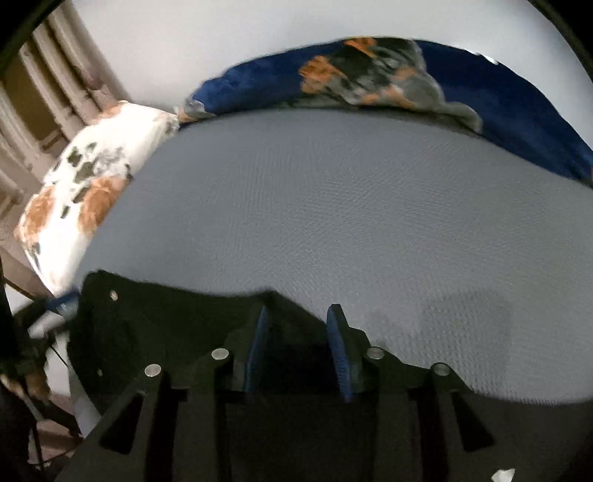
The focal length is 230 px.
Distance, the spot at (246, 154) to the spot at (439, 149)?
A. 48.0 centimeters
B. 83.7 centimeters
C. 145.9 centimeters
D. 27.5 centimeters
D.
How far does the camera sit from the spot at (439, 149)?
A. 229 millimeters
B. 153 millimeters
A.
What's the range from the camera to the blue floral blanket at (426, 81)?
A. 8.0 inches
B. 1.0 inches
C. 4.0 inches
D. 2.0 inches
A.
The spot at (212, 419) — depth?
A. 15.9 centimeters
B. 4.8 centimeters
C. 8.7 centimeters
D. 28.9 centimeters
B.
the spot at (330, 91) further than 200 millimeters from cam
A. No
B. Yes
B.
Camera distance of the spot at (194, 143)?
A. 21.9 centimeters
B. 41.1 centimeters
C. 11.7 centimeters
B.
